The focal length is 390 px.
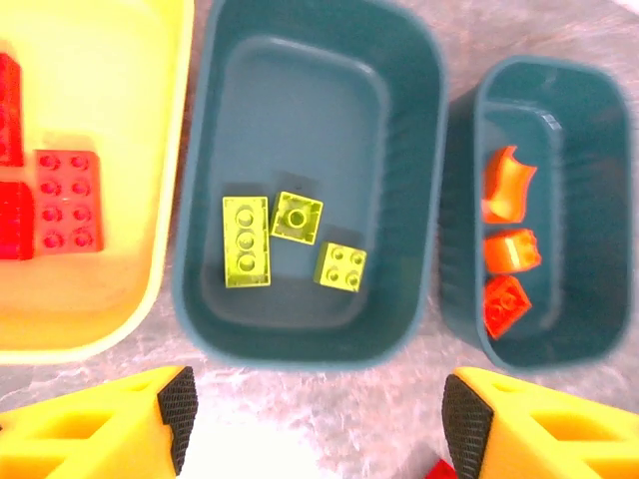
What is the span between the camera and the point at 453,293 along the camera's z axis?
0.318 m

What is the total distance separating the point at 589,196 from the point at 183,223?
360 mm

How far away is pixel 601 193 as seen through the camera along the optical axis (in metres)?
0.352

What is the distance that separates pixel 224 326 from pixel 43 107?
0.185 meters

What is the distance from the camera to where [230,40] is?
27.5cm

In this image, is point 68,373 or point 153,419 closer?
point 153,419

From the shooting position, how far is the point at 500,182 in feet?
1.100

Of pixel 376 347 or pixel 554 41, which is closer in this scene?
pixel 376 347

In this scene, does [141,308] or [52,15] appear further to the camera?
[52,15]

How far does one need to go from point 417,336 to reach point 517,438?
290 mm

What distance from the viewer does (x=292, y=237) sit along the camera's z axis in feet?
0.922

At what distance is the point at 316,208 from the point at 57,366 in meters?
0.204

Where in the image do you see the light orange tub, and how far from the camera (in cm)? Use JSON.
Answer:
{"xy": [90, 333], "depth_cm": 22.7}

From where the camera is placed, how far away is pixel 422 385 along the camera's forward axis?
1.129 ft

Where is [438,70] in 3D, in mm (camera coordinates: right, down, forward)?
(87, -119, 273)

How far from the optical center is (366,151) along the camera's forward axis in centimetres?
32.1

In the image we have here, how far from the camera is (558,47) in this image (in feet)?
1.277

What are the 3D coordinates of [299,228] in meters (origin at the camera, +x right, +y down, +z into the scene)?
(-0.011, -0.009, 0.288)
